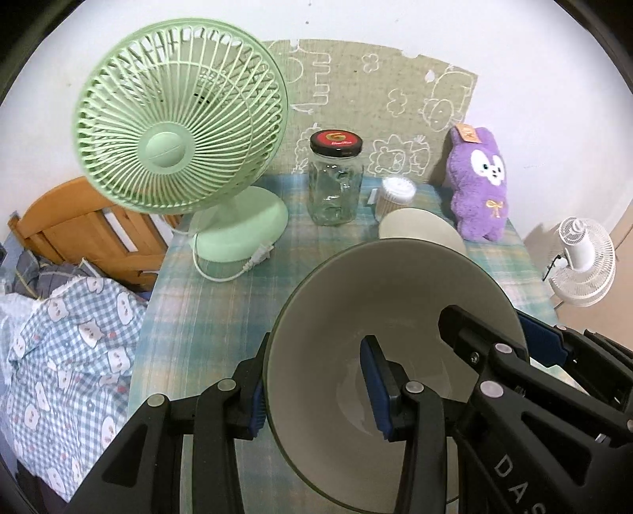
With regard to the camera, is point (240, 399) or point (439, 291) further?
point (439, 291)

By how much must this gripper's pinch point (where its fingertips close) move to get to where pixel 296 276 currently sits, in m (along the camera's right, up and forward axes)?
(-0.031, 0.035, 0.203)

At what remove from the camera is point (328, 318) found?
0.12 meters

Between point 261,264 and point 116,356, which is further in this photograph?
point 116,356

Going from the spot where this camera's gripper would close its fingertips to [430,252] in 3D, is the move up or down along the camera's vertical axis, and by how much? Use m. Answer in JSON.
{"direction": "up", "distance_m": 0.047}

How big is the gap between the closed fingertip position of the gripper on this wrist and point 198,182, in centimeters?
17.7

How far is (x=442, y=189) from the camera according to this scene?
463 mm

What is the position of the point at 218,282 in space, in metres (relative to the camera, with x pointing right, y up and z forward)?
(-0.142, -0.009, 0.324)

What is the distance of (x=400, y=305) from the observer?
13.1 centimetres

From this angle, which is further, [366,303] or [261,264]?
[261,264]

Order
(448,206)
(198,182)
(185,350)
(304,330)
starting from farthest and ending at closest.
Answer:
1. (448,206)
2. (185,350)
3. (198,182)
4. (304,330)

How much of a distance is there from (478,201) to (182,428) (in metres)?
0.46

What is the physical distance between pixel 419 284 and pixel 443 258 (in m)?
0.02

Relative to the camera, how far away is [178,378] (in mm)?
244

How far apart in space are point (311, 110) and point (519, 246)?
494 mm

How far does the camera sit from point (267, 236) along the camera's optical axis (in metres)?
0.36

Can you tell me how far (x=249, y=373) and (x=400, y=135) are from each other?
45.6 centimetres

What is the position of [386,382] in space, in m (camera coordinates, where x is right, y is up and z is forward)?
(0.024, -0.037, 0.077)

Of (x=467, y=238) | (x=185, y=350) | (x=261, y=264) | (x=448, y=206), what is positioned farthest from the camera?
(x=448, y=206)

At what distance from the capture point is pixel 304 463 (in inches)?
2.70

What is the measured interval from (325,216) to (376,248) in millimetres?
268

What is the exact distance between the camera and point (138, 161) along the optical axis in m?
0.15

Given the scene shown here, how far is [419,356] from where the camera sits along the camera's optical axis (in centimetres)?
13.8

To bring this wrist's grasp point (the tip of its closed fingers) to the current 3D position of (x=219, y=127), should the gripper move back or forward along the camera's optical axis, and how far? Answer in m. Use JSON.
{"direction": "forward", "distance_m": 0.025}

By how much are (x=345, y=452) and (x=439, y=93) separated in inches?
19.50

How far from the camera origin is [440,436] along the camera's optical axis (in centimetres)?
5.0

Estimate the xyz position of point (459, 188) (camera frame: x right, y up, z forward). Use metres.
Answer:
(0.254, 0.158, 0.365)
